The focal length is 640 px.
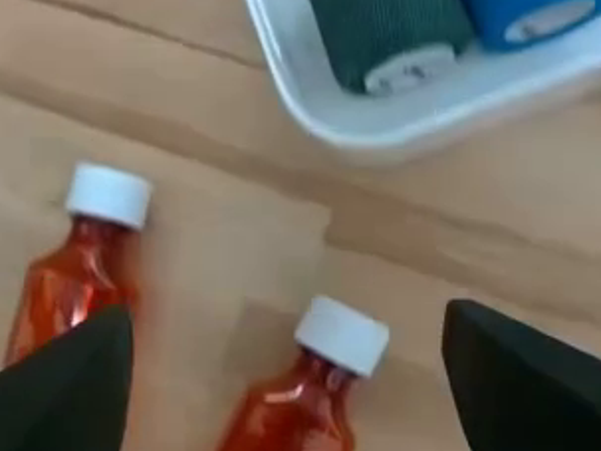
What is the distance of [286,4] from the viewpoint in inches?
10.07

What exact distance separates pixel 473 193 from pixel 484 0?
68 millimetres

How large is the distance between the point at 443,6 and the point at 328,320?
0.112 metres

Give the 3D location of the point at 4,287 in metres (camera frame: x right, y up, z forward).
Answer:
(-0.122, -0.025, 0.256)

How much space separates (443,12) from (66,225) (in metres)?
0.163

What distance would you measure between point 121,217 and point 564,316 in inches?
6.51

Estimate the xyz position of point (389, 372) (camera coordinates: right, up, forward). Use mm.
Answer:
(32, -54, 243)

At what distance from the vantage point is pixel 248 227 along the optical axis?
0.828ft

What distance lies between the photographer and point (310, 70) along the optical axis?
253 millimetres

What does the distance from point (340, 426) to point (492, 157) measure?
0.113 meters

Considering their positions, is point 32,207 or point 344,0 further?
point 32,207

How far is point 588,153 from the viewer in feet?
0.801

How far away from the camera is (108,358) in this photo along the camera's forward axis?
0.284ft

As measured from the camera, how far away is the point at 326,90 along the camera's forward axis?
251 millimetres

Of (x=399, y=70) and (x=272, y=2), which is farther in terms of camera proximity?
(x=272, y=2)

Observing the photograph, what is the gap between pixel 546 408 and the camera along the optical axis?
0.273 ft

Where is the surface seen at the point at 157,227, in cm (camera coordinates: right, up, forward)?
(-5.7, -0.1, 25.4)

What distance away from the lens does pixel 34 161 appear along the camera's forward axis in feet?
0.856

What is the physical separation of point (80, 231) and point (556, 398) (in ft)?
0.627

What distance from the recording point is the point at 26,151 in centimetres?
26.2
